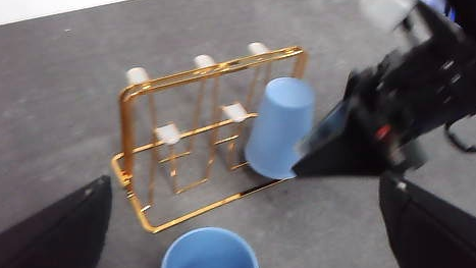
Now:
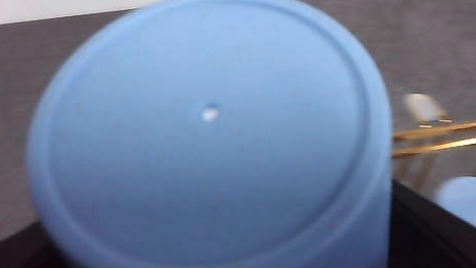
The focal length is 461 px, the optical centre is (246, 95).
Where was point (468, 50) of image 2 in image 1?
[295, 24]
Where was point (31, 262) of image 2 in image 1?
on the gripper
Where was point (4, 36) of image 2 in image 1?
out of view
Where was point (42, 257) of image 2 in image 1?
on the gripper
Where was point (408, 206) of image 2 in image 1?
on the gripper
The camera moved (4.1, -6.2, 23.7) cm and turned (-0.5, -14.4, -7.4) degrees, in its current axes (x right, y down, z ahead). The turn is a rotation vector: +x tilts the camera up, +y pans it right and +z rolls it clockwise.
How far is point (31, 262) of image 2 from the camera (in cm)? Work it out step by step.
In image 1: it moves with the camera, so can't triangulate
Depth ~ 8.5 cm
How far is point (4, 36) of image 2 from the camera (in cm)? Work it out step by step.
In image 1: out of view, so can't triangulate
Depth ~ 60.9 cm
